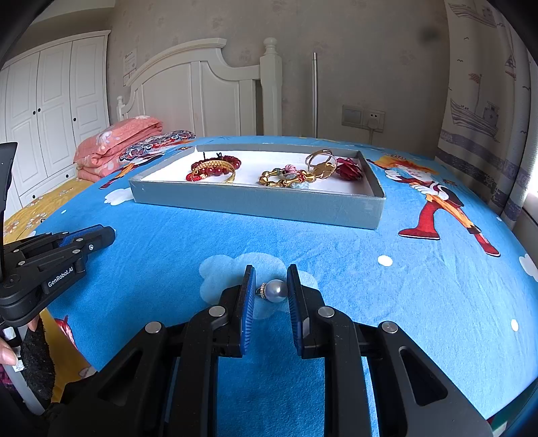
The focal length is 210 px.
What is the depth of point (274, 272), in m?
0.14
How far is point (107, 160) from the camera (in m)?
0.84
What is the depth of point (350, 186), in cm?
24.8
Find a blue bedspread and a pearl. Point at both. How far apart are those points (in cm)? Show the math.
Blue bedspread: pixel (436, 296), depth ≈ 10.5 cm
Pearl: pixel (275, 288), depth ≈ 11.6 cm
Offset in the image plane ≈ 11.6 cm
Depth offset = 11.6 - 10.5 = 1.1 cm
Distance = sqrt(offset in the image plane^2 + depth offset^2) = sqrt(11.6^2 + 1.1^2) = 11.7 cm
